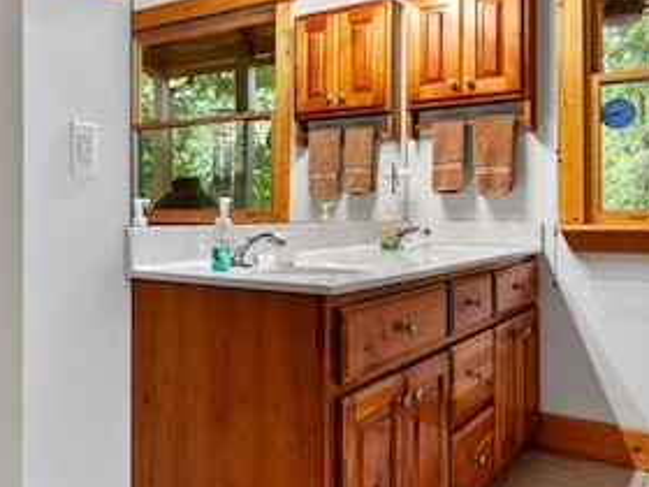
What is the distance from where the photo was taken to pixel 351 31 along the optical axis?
2863 mm

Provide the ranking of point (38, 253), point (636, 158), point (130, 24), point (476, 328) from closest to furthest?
point (38, 253) → point (130, 24) → point (476, 328) → point (636, 158)

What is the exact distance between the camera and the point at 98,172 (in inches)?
65.7

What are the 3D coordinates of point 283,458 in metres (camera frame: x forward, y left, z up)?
(1.57, 0.10, -0.47)

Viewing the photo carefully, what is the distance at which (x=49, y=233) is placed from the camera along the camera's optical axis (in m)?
1.53

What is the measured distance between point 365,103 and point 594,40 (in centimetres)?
100

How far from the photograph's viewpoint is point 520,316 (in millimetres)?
2909

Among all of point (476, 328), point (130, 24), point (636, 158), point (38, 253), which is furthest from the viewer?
point (636, 158)

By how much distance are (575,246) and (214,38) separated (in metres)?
1.81

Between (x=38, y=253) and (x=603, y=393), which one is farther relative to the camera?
(x=603, y=393)

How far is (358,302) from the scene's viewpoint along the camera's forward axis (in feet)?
5.33

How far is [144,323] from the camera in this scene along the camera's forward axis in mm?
1770

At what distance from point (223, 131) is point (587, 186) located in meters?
1.68

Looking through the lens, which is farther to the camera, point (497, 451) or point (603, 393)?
point (603, 393)

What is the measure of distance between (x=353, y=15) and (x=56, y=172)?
5.61 feet

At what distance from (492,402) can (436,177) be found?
1.09 meters

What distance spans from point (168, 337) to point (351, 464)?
1.73ft

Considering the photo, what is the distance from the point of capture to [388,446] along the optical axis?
177 cm

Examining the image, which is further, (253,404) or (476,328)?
(476,328)

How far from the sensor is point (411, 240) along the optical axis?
327 centimetres

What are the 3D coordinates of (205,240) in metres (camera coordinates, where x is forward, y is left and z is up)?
(2.01, 0.35, 0.01)

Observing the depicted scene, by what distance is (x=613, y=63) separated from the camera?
10.2 ft

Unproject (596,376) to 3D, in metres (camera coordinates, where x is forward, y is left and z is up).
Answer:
(3.15, -1.08, -0.54)
